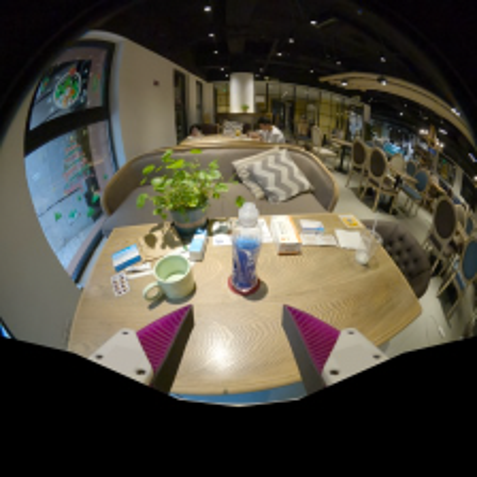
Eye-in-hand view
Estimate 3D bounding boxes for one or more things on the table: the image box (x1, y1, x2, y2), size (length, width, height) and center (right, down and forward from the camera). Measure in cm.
- green mug: [143, 256, 194, 300]; [15.4, 10.4, 7.5]; [-19.1, 10.5, 47.2] cm

